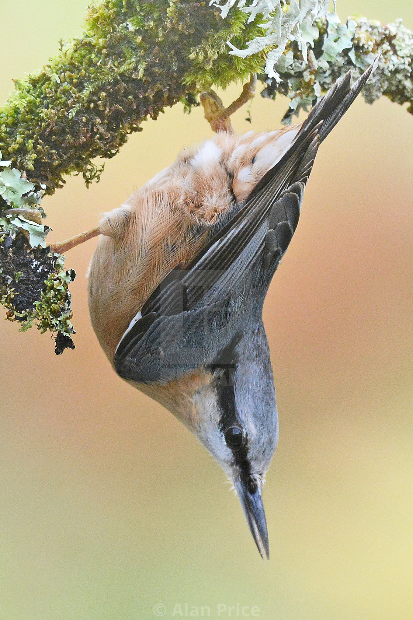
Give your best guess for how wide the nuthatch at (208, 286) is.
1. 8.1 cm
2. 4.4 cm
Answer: 2. 4.4 cm
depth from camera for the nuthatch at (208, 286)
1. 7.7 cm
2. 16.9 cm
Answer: 2. 16.9 cm
